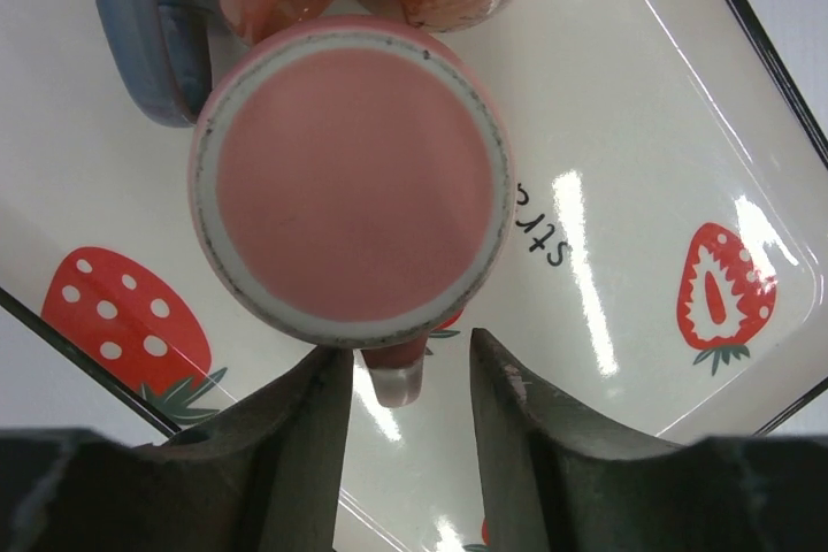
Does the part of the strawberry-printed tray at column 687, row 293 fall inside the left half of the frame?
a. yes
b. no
b
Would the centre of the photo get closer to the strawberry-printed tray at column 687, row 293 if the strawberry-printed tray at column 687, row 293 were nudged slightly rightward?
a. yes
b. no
b
